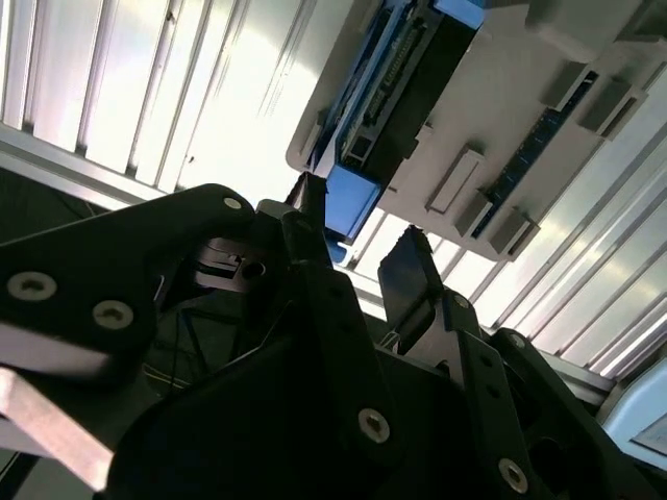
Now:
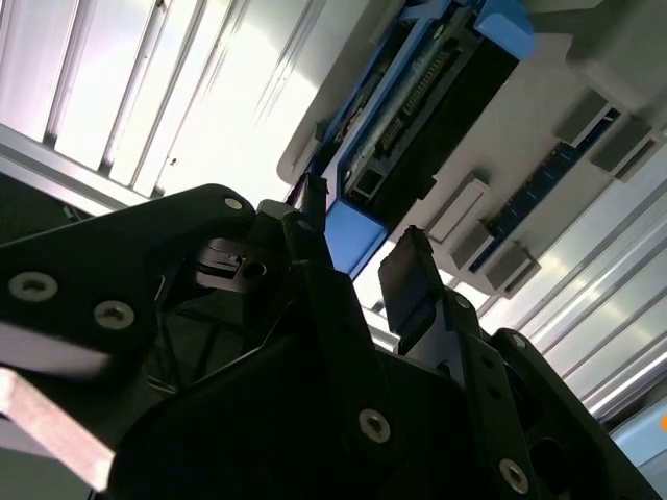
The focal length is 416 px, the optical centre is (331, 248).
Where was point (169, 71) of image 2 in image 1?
[181, 77]
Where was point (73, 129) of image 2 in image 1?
[100, 138]
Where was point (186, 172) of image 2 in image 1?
[203, 168]
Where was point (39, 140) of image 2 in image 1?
[71, 150]
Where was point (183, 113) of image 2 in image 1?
[197, 113]
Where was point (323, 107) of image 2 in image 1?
[324, 96]
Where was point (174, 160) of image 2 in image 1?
[192, 158]
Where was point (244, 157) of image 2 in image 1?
[255, 150]
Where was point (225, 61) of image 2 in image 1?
[231, 63]
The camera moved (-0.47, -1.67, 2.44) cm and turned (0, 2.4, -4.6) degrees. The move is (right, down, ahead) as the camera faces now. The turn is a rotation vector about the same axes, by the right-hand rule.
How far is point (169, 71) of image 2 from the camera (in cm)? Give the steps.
In image 1: (181, 77)
Lens distortion: small
Corrected for the turn = (181, 77) rotated by (0, -2.4, 4.6) degrees = (176, 62)
Disparity in y = 62 − 71 = -9 px, too small to triangulate
Depth by eye ≈ 26.7 cm
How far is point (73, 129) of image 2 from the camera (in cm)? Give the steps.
In image 1: (100, 138)
Lens distortion: small
Corrected for the turn = (100, 138) rotated by (0, -2.4, 4.6) degrees = (87, 116)
Disparity in x = 87 − 73 = 14 px
Pixels from centre = 87 − 331 = -244 px
Depth = (focal length × move right − pixels from centre × move ahead) / disparity = (416 × (-0.47) − (-244) × 2.44) / 14 = (-195.52 − (-595.36)) / 14 = 399.84 / 14 = 28.6 cm
